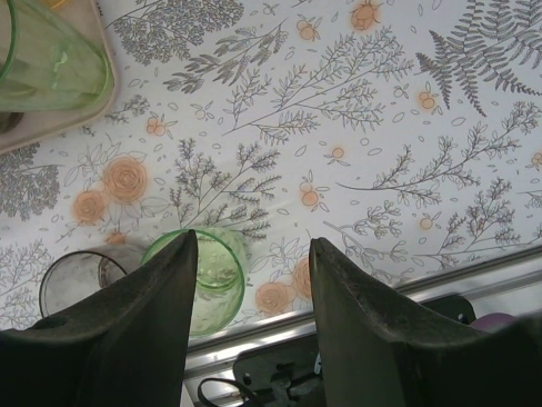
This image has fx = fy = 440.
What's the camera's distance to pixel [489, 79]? 33.4 cm.
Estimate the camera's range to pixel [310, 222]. 35.8 cm.
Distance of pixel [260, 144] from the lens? 35.4 cm.
